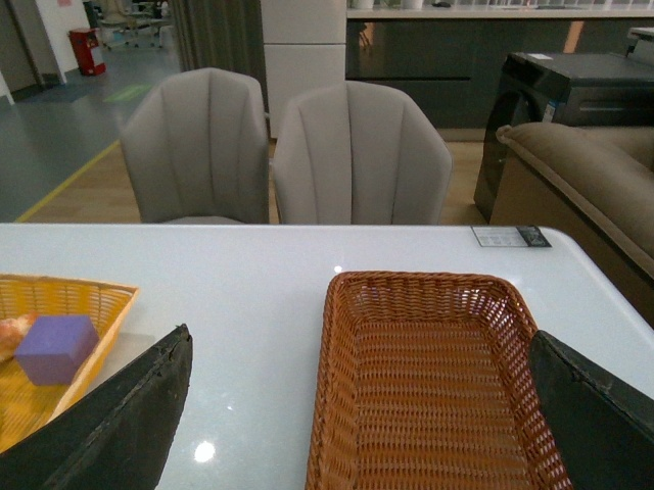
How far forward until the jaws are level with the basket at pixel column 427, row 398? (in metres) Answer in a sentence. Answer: The along-axis distance from the fingertips to the basket at pixel column 427, row 398 works out to 0.246 m.
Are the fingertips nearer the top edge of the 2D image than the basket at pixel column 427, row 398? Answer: Yes.
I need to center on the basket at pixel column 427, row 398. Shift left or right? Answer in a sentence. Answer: Relative to my fingers, the basket at pixel column 427, row 398 is on my right.
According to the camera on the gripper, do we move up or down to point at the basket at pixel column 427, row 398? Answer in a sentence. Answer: To aim directly at the basket at pixel column 427, row 398, the end effector must shift, in its own camera frame, down.
